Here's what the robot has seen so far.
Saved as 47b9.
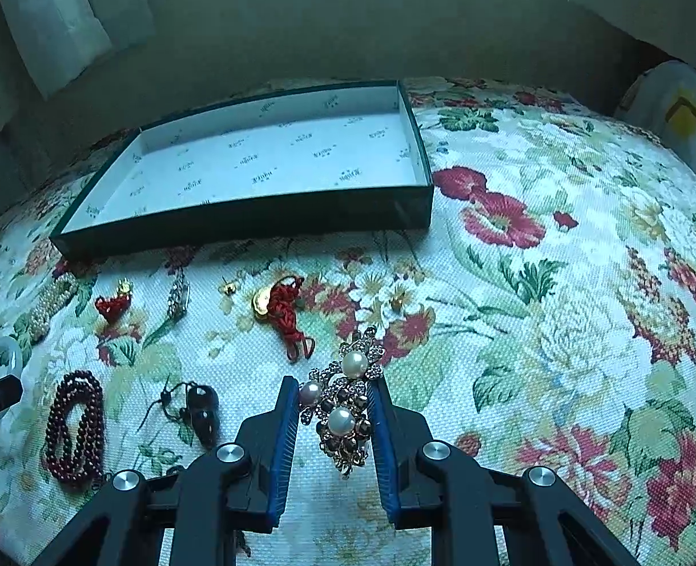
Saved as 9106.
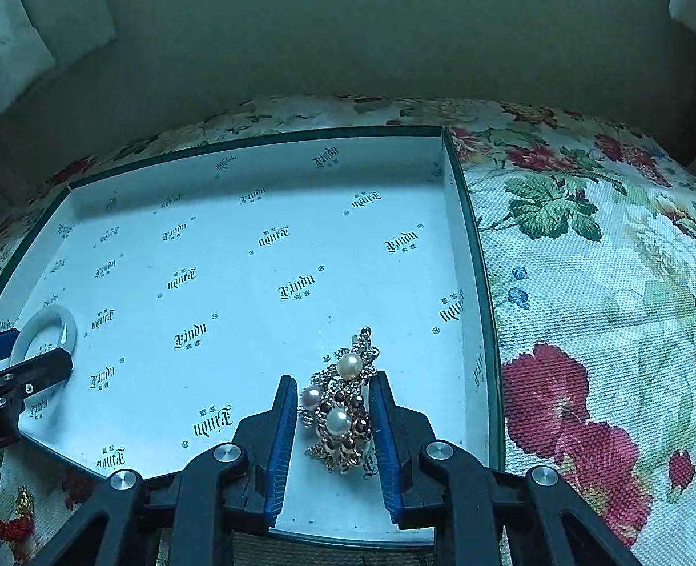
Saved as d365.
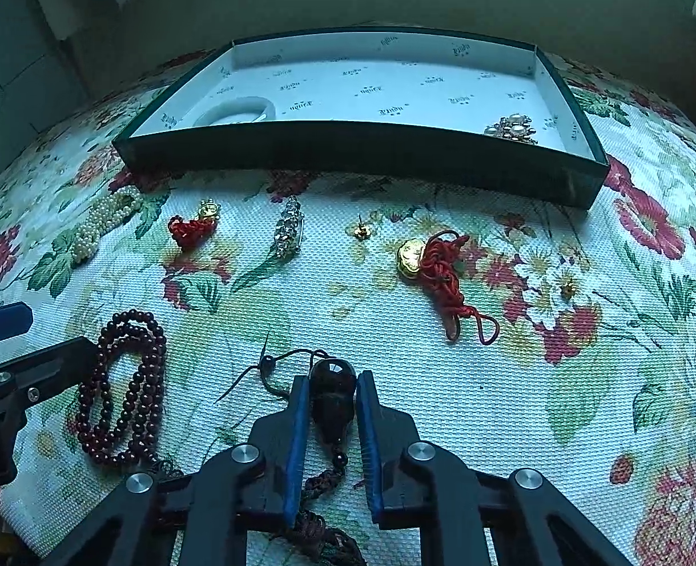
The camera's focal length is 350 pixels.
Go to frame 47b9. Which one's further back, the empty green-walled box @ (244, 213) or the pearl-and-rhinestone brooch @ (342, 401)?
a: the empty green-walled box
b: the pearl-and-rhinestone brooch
a
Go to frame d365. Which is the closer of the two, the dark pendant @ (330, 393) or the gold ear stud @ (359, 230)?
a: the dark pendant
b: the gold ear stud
a
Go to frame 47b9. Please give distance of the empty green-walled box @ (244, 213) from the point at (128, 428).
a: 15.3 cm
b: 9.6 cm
a
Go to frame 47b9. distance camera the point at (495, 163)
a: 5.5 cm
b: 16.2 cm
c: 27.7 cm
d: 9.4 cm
c
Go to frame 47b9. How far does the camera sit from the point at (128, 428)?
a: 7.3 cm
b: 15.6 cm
b
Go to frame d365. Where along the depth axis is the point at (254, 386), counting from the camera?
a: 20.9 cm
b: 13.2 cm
b
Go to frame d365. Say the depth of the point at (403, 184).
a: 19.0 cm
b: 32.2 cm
a
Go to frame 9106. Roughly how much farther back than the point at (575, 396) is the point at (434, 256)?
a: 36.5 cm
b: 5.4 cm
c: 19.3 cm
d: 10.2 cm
b
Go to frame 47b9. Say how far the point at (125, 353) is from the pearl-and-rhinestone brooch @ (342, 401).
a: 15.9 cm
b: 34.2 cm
a
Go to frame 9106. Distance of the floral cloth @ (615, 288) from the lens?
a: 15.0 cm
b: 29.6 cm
a
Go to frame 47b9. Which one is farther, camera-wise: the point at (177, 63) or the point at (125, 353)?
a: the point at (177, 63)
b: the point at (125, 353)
a
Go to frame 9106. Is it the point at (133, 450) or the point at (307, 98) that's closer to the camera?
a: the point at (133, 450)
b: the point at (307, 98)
a
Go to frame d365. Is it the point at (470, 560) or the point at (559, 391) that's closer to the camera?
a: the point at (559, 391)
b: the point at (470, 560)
b
